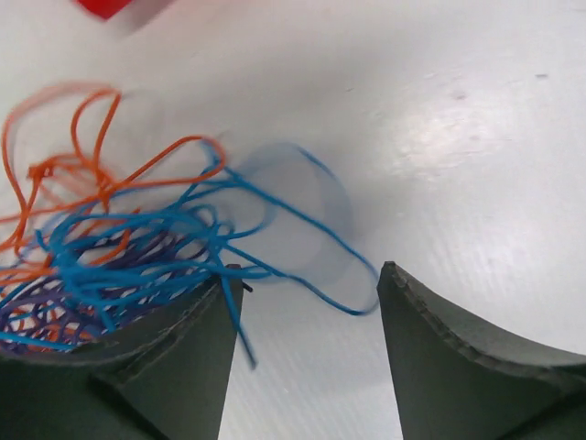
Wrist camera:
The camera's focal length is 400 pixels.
The range offset of pixel (40, 33) beyond pixel (169, 346) is ten centimetres.
The range offset of pixel (317, 412) beyond pixel (532, 262) is three centimetres.
The range offset of pixel (321, 114) beyond pixel (418, 412) is seven centimetres.
From the viewpoint of this photo, pixel (181, 258) is eighteen centimetres away.
In the real scene, pixel (169, 346) and pixel (418, 412) are separated by six centimetres, point to point.
